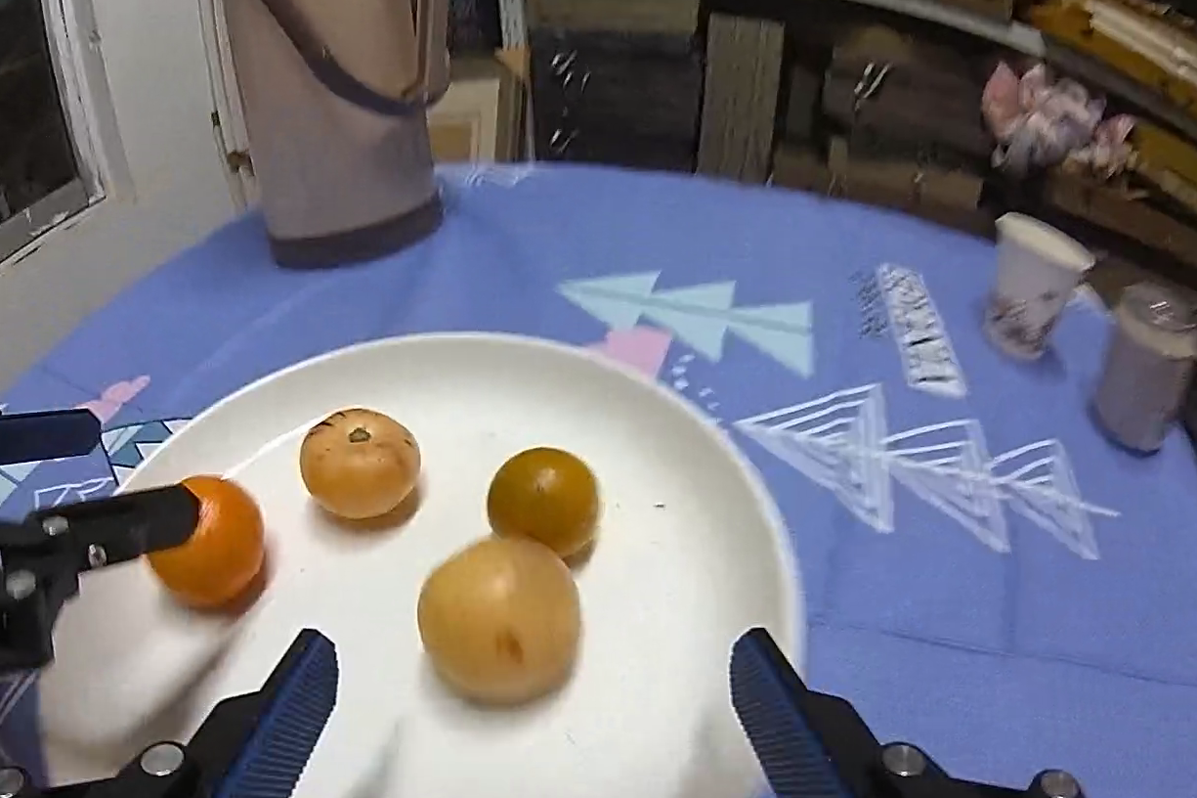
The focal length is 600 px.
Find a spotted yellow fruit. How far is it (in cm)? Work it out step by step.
Position in the image: (359, 463)
Edge pixels: (320, 503), (399, 423)
Span in pixels = sqrt((399 - 320)**2 + (503 - 423)**2) = 112 px
Real span ~ 4.2 cm
Depth = focal length * real span / span in pixels = 600 * 4.2 / 112 = 22.5 cm
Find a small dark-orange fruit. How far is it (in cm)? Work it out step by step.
Position in the image: (544, 500)
Edge pixels: (494, 476), (599, 521)
Span in pixels = sqrt((599 - 494)**2 + (521 - 476)**2) = 114 px
Real span ~ 3.7 cm
Depth = focal length * real span / span in pixels = 600 * 3.7 / 114 = 19.5 cm
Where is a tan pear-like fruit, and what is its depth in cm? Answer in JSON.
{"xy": [498, 619], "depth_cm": 15.3}
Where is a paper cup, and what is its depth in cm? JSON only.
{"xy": [1031, 285], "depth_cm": 27.0}
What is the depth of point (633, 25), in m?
1.01
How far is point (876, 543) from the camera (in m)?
0.21
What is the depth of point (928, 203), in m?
0.96
